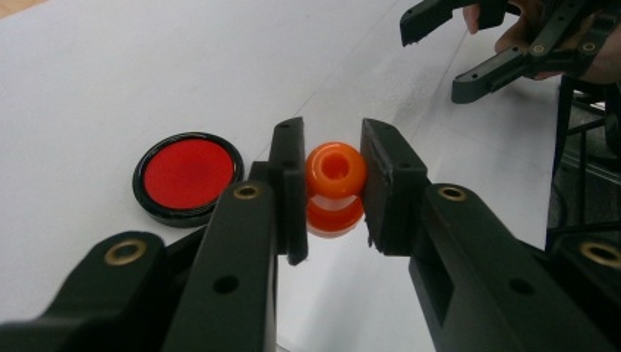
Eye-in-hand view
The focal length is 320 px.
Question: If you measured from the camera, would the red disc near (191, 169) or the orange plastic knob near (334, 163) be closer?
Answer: the orange plastic knob

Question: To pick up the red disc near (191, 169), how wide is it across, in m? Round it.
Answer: approx. 0.05 m

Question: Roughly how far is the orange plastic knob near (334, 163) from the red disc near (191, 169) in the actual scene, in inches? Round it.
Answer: approx. 5 in

